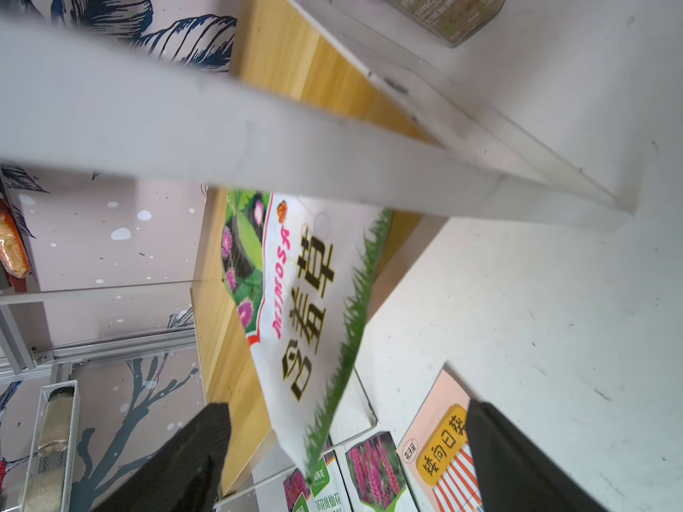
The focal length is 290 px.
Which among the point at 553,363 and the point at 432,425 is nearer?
the point at 553,363

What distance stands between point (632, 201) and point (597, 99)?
0.194 ft

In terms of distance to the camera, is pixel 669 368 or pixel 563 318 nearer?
pixel 669 368

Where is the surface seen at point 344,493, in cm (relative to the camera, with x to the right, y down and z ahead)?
(0.4, 28.3, 36.9)

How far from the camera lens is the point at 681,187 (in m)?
0.139

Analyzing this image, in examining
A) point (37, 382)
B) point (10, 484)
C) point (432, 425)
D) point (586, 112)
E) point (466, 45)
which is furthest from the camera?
point (37, 382)

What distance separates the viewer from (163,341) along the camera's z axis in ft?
2.630

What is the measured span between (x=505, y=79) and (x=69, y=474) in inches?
33.41

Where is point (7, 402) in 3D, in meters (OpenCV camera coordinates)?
(-0.706, 0.290, 0.622)

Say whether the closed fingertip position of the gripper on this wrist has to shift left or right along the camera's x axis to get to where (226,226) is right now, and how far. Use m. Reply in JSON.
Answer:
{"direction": "left", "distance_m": 0.075}

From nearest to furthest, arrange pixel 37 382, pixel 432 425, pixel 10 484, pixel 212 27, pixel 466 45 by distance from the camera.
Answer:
pixel 466 45 → pixel 432 425 → pixel 212 27 → pixel 10 484 → pixel 37 382

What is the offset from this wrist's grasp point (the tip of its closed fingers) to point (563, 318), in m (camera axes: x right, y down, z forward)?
(0.138, -0.013, 0.083)

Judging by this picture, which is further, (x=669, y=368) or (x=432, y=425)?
(x=432, y=425)

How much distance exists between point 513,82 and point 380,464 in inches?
13.92

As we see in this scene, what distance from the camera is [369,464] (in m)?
0.323

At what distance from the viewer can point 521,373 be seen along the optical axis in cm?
19.9

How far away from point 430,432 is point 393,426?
5.2 centimetres

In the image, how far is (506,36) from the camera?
0.669 feet

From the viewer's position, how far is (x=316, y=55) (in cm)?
11.5

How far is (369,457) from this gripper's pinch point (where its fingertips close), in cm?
28.3

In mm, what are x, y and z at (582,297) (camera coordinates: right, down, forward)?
(146, 24, 171)

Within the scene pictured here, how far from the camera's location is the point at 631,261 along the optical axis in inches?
6.04

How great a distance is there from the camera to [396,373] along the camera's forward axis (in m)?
0.297

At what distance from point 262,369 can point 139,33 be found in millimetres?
472

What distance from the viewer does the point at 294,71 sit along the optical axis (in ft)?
0.425

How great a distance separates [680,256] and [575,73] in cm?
11.2

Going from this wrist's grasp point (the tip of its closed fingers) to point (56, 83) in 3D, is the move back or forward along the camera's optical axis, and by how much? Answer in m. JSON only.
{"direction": "back", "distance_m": 0.059}
